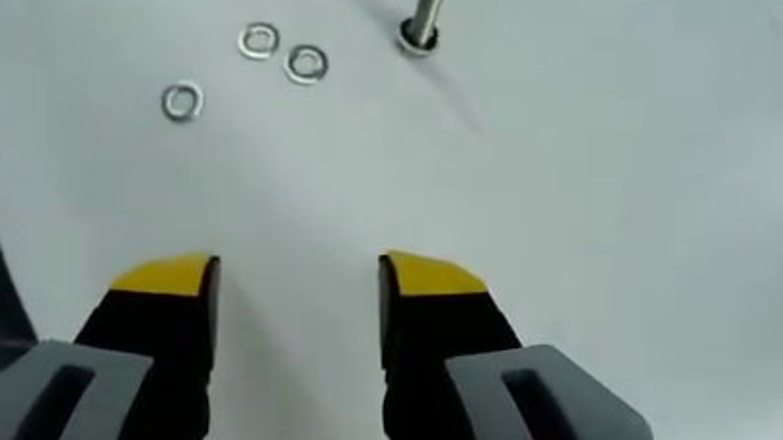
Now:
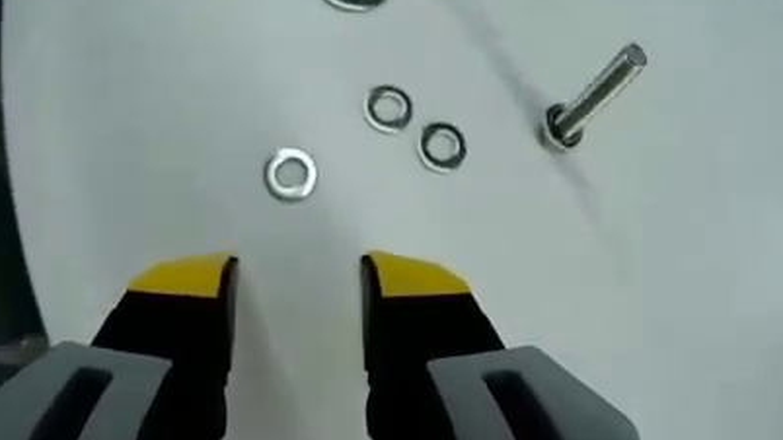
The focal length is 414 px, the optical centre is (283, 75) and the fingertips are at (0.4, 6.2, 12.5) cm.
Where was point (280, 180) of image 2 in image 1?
[174, 106]
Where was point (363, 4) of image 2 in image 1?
out of view
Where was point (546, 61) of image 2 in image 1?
out of view
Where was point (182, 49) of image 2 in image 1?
[99, 23]
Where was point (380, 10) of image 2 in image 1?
out of view
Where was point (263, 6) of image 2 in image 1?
out of view
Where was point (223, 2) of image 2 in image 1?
out of view
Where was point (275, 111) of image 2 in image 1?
[170, 57]
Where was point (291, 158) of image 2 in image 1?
[182, 88]
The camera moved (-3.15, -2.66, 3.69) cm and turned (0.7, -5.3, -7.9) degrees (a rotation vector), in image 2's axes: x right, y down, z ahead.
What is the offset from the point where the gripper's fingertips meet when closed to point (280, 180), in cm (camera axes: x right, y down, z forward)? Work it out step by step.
Same point in image 1: (174, 106)
Lens distortion: small
With the camera's turn undone = (174, 106) rotated by (-0.7, 5.3, 7.9) degrees = (210, 98)
Disparity in y = 98 - 180 = -82 px
Pixels from centre = 98 - 75 = 23 px
Depth = (focal length * move down - pixels from centre * move ahead) / disparity = (414 * (-2.66) - 23 * 3.69) / (-82) = (-1101.24 - 84.87) / (-82) = -1186.11 / (-82) = 14.5 cm
Right of the camera = (x - centre x) * depth / focal length = (280 - 283) * 14.5 / 414 = -0.1 cm
Down from the camera = (y - centre y) * depth / focal length = (180 - 75) * 14.5 / 414 = 3.7 cm
Offset = (right, down, depth) - fingertips = (-0.1, 3.7, 14.5) - (0.4, 6.2, 12.5) = (-0.5, -2.5, 2.0) cm
Between the fingers? no
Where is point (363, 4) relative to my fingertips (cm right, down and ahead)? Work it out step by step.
Same point in image 1: out of view, so can't triangulate
Depth ≈ 17.9 cm
Right of the camera = (x - centre x) * depth / focal length = (363 - 283) * 17.9 / 414 = 3.5 cm
Down from the camera = (y - centre y) * depth / focal length = (4 - 75) * 17.9 / 414 = -3.1 cm
Offset = (right, down, depth) - fingertips = (3.5, -3.1, 17.9) - (0.4, 6.2, 12.5) = (3.1, -9.3, 5.4) cm
Between the fingers? no
